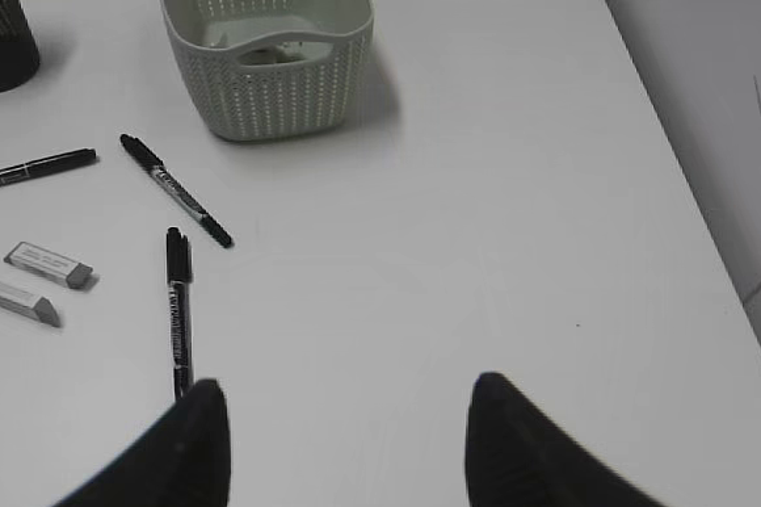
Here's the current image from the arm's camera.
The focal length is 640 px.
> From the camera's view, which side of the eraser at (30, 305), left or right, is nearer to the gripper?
Right.
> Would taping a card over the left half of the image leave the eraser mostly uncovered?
No.
